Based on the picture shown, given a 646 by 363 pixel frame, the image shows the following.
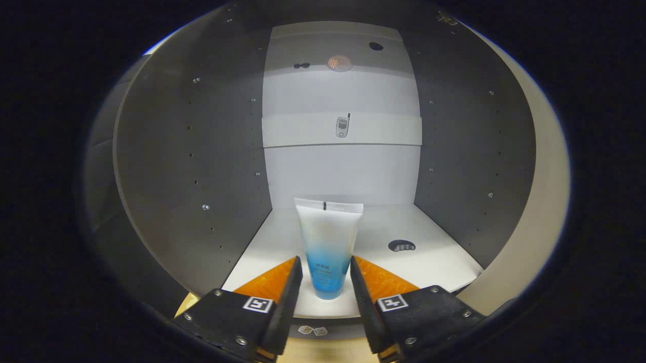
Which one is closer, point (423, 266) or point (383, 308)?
point (383, 308)

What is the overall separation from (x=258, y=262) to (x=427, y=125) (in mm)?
416

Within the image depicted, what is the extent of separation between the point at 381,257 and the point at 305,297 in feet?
0.40

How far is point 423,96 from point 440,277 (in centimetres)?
38.2

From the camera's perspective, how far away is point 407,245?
218mm

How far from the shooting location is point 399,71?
0.902ft

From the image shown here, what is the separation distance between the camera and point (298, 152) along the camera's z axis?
1.090ft

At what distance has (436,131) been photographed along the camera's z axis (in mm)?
256

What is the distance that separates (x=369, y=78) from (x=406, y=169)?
245 millimetres

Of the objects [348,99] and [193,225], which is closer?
[193,225]

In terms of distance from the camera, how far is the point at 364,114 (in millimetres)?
308

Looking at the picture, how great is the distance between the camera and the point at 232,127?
20.6 cm

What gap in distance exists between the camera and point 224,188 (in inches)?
7.48

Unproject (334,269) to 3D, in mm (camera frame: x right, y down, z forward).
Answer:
(8, 77, 111)

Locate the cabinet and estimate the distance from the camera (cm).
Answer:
(191, 166), 12.8 cm

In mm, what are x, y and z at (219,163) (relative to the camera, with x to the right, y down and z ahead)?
(-129, -27, 180)

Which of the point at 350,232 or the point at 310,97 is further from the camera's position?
the point at 310,97

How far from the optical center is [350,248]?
0.357ft
